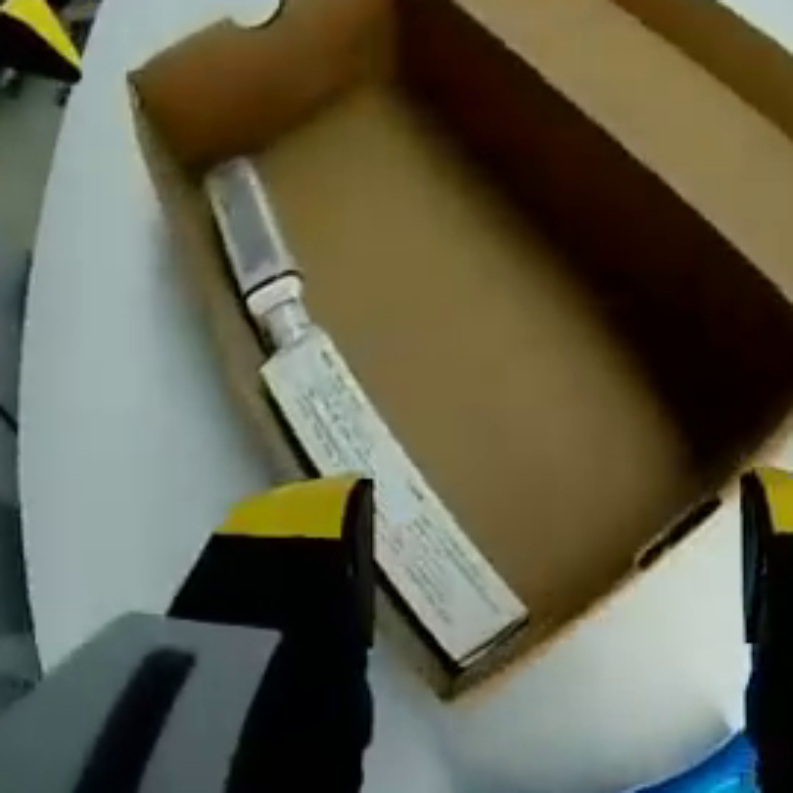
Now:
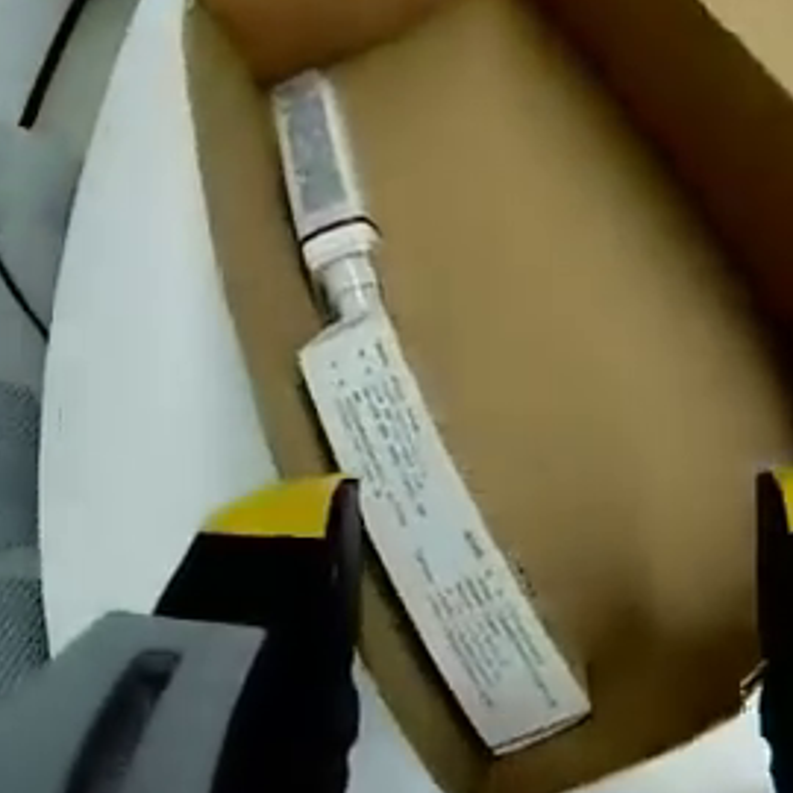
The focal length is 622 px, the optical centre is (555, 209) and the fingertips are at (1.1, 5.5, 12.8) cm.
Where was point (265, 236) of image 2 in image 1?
[217, 290]
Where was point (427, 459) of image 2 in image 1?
[371, 432]
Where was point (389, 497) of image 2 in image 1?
[345, 465]
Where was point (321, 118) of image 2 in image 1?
[250, 195]
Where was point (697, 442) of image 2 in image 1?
[576, 406]
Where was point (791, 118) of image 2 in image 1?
[631, 168]
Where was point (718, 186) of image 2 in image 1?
[576, 220]
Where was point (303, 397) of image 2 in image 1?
[269, 402]
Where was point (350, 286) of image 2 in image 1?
[290, 326]
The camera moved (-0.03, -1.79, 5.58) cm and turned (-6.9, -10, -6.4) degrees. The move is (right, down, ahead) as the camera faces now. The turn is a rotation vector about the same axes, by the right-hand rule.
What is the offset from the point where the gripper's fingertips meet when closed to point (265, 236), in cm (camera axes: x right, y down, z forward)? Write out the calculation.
In image 1: (217, 290)
Lens distortion: too large to triangulate
Depth by eye: about 18.7 cm
Right of the camera: about -9.4 cm
Down from the camera: about 0.9 cm
Offset = (right, down, depth) - fingertips = (-9.4, 0.9, 18.7) - (1.1, 5.5, 12.8) = (-10.5, -4.6, 5.9) cm
Between the fingers? no
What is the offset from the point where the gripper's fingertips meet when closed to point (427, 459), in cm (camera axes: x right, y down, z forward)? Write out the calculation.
In image 1: (371, 432)
Lens distortion: large, but it has little effect on this depth
Corrected for the turn = (371, 432) rotated by (6.9, 10, 6.4) degrees = (470, 330)
Disparity in y = 330 - 459 = -129 px
Pixels from centre = 330 - 209 = 121 px
Depth = (focal length * move down - pixels from centre * move ahead) / disparity = (622 * (-1.79) - 121 * 5.58) / (-129) = (-1113.38 - 675.18) / (-129) = -1788.56 / (-129) = 13.9 cm
Right of the camera: about -3.1 cm
Down from the camera: about 6.0 cm
Offset = (right, down, depth) - fingertips = (-3.1, 6.0, 13.9) - (1.1, 5.5, 12.8) = (-4.2, 0.5, 1.1) cm
Between the fingers? maybe
